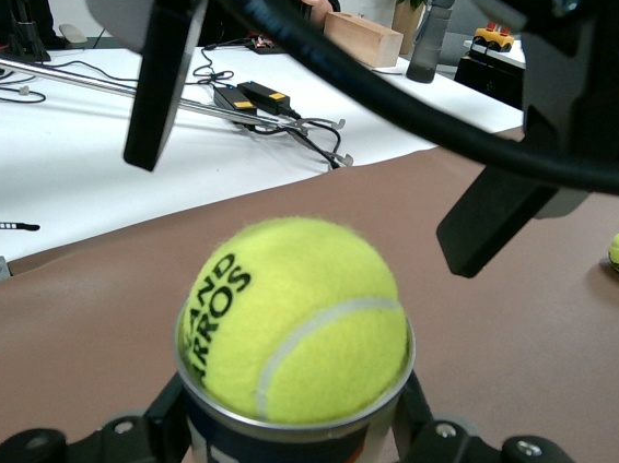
Question: Give an estimate of the distance between the spot at (x=264, y=119) and the tennis ball at (x=296, y=318).
Answer: 659 millimetres

Question: For my depth test, please say which of the spot at (x=306, y=374) and the spot at (x=264, y=119) is the farther object.
Answer: the spot at (x=264, y=119)

Question: Compute the depth of the tennis ball at (x=296, y=318) in camera coordinates.
Answer: 102 millimetres

Question: Is the spot at (x=10, y=359) more than 700 millimetres from where the picture was taken? True or false?
Answer: false

